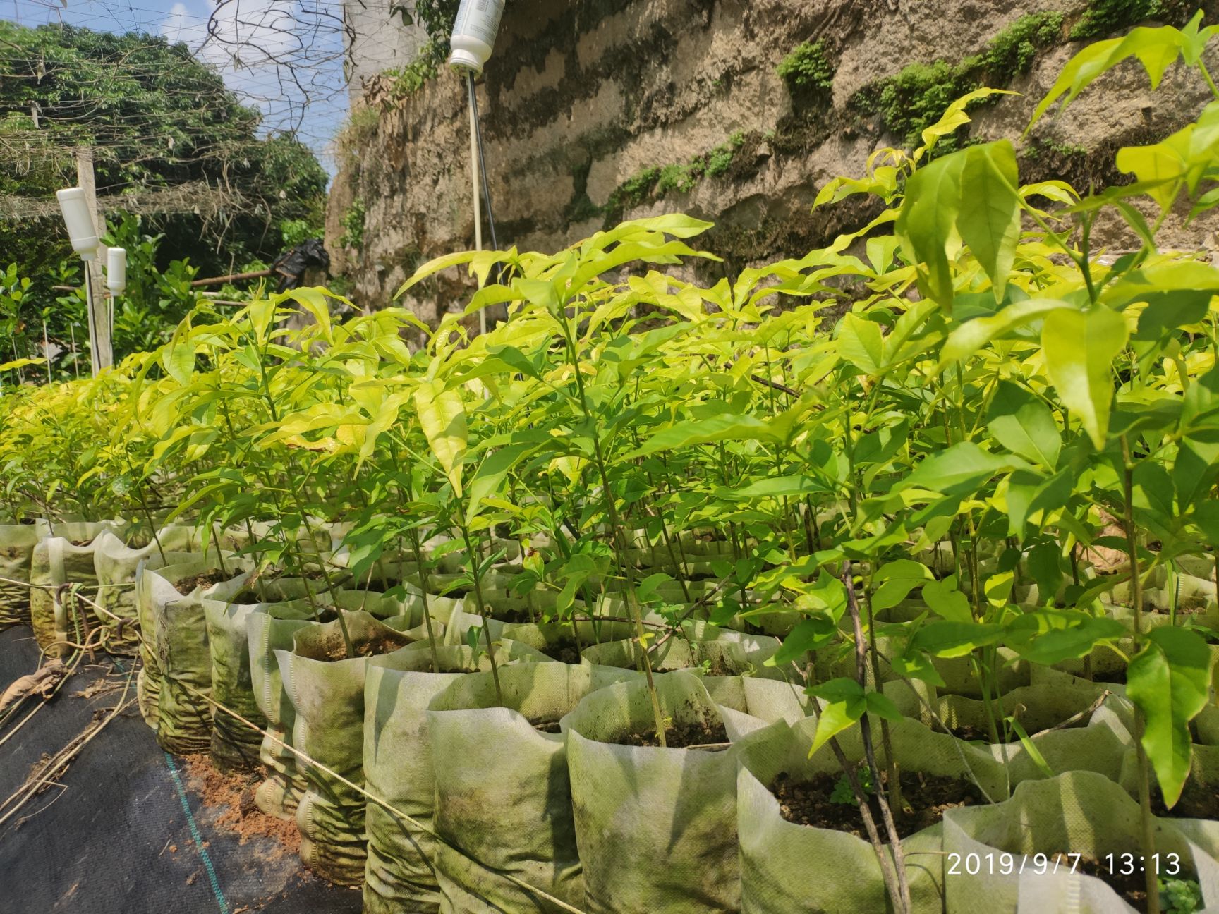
Query: Does pixel 343,640 lie farther from the camera than the plant stem at 482,608?
Result: yep
Query: Say whether pixel 1205,144 is located less than 50 cm from the camera that shot this.
Result: yep
Query: how far away is pixel 180,692 from the camera in this shot
(Unit: cm) Roughly is fine. Reply in plain English.
Result: The scene depth at pixel 180,692 is 82 cm.
Query: What is the distance between the nursery grow bag at 331,738 and the plant stem at 482,608, measured point to point (cm)? Roughly is fine. Reply in plain English.
Result: A straight line from the nursery grow bag at 331,738 to the plant stem at 482,608 would be 17 cm long.
Query: What's the z-distance of pixel 348,711 from the camera (cm)? Roughly is fine. Reply in plain English.
Result: In camera coordinates, pixel 348,711 has a depth of 62 cm.
Query: what's the real distance pixel 180,692 to pixel 348,711
(Unit: cm) Roughly is fine. Reply in plain English.
Result: The estimated distance from pixel 348,711 to pixel 180,692 is 30 cm.
Query: What's the distance from my viewpoint to the nursery grow bag at 331,738 (cm)? Roughly is fine. Reply in plain English.
Result: Relative to the camera, the nursery grow bag at 331,738 sits at a depth of 62 cm.
Query: How long would a straight line from pixel 1205,144 to pixel 343,640 be (cm)? Roughly is fine. Reply in plain English.
Result: Taking depth into account, pixel 1205,144 and pixel 343,640 are 62 cm apart.
